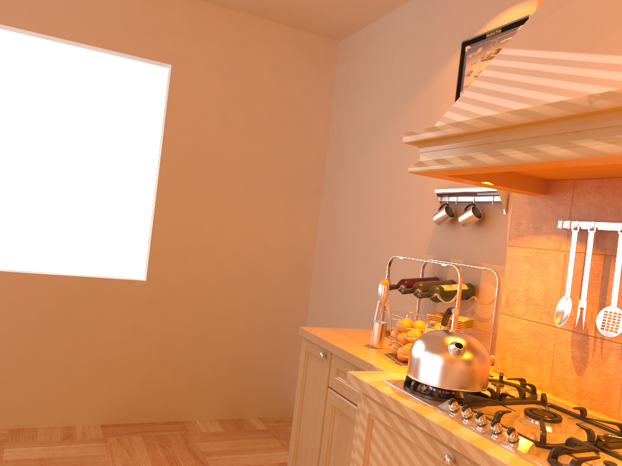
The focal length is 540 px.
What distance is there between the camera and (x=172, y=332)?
3.45 metres

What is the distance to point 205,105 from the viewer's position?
3461mm

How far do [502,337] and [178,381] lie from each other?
7.31ft

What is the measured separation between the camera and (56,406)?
3.18 metres

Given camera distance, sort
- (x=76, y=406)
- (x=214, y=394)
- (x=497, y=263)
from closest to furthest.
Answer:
(x=497, y=263) < (x=76, y=406) < (x=214, y=394)

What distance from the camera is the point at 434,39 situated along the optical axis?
283 centimetres

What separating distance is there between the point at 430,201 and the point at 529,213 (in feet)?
2.62

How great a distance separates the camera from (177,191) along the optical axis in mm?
3413

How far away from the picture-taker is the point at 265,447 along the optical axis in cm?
324

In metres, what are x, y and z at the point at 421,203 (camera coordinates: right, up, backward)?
(0.57, 0.15, -2.78)

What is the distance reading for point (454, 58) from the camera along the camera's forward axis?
2.67 metres

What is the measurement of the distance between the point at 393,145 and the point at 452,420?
1950 mm

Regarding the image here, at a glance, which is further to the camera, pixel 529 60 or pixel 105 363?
pixel 105 363

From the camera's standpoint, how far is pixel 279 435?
3.45 metres

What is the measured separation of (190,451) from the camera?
307 centimetres

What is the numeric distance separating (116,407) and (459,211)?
2.37 m

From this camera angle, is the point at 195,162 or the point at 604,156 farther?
the point at 195,162

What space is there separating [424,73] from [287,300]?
1.78 metres

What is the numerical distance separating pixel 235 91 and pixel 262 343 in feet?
5.61

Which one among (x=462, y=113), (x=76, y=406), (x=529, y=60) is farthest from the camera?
(x=76, y=406)

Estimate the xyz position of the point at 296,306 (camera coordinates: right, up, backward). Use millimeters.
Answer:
(-101, -522, -3809)

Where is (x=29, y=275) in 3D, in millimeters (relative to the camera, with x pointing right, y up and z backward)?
(-1612, -242, -3084)

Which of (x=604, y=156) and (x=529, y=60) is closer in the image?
(x=604, y=156)
